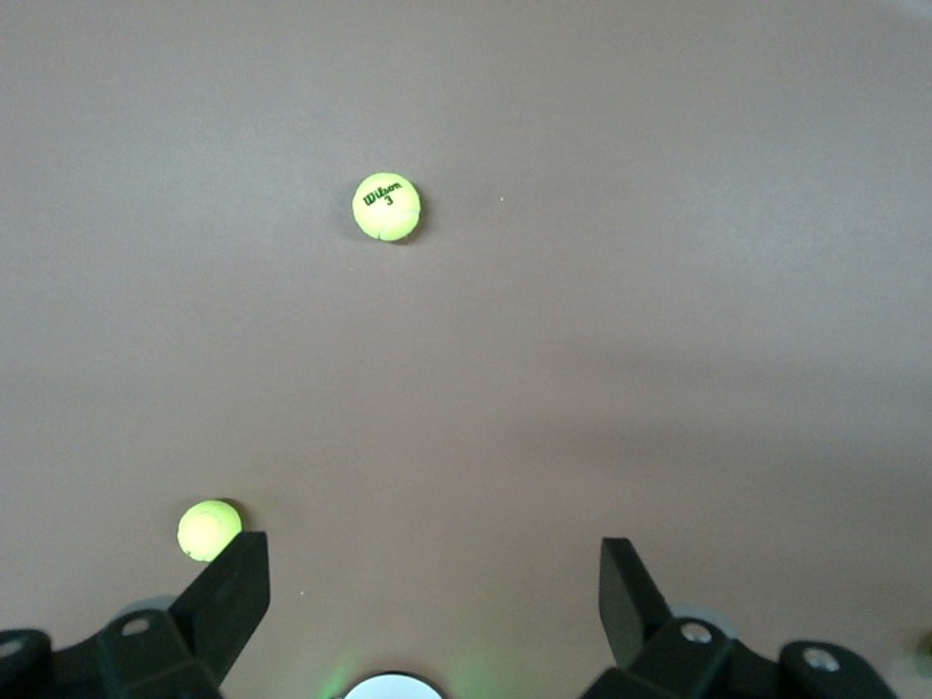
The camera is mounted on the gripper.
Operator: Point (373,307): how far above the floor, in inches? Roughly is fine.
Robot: 0 inches
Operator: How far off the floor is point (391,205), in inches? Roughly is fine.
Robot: 2 inches
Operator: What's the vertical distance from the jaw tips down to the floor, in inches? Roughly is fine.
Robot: 19 inches
